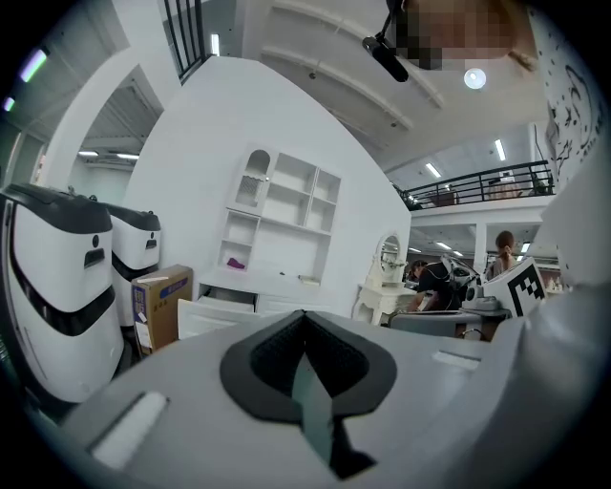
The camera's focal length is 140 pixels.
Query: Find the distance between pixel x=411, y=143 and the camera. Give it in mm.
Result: 3469 millimeters
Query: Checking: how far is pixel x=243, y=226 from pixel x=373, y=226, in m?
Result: 1.641 meters
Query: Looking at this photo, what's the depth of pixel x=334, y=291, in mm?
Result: 1674 millimeters
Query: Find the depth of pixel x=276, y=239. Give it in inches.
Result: 56.8 inches
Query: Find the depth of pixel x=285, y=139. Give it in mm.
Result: 1442 millimeters
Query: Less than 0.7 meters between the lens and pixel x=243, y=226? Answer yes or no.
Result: no
